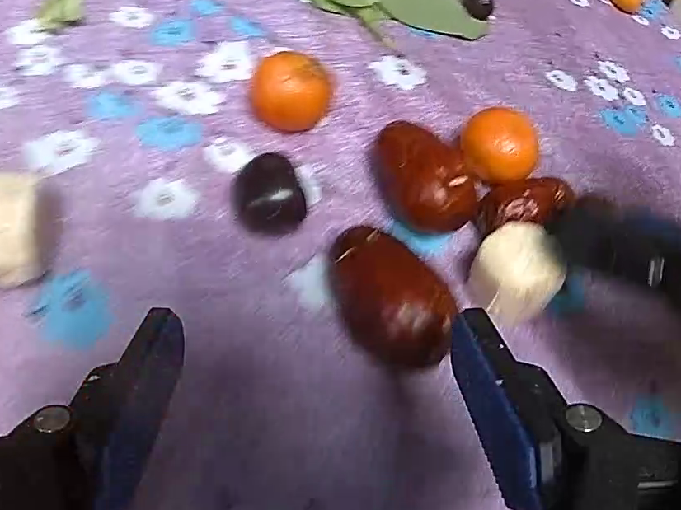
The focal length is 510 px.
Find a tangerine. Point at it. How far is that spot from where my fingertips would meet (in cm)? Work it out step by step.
Where the fingertips would meet: pixel (317, 315), depth ~ 13.1 cm
Tangerine: pixel (289, 95), depth ~ 18.9 cm
Ahead = object depth - fingertip depth = 18.9 - 13.1 = 5.8 cm
Right of the fingertips ~ -1.1 cm
Down from the fingertips ~ -6.8 cm
Distance = sqrt(ahead**2 + right**2 + down**2) = sqrt(5.8**2 + (-1.1)**2 + (-6.8)**2) = 9.0 cm
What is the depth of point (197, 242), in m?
0.166
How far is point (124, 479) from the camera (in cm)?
7.1
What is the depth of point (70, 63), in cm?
20.8
